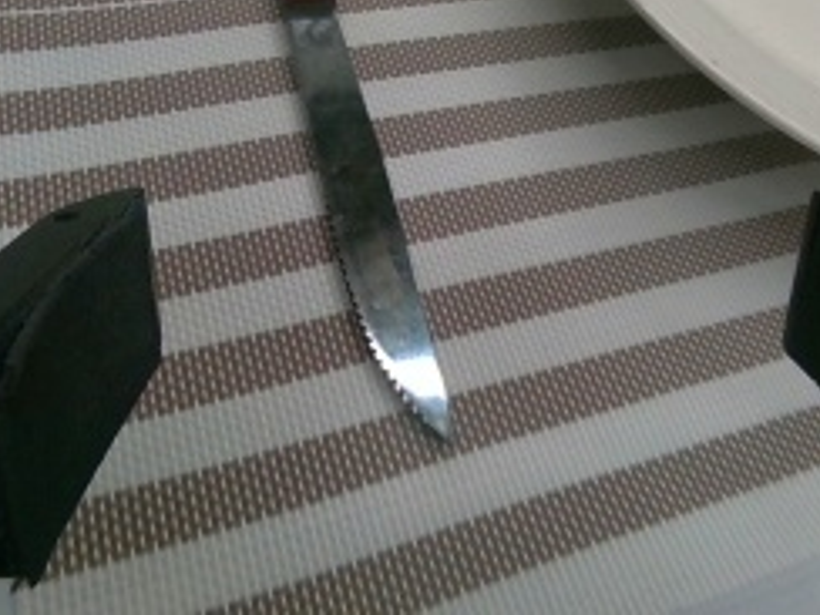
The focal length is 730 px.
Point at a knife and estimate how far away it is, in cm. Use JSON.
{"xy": [374, 257], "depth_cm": 15.6}
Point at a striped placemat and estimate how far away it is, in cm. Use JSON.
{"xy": [657, 472], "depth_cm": 14.4}
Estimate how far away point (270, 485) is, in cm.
13.2
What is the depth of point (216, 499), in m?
0.13
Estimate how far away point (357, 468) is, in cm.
13.6
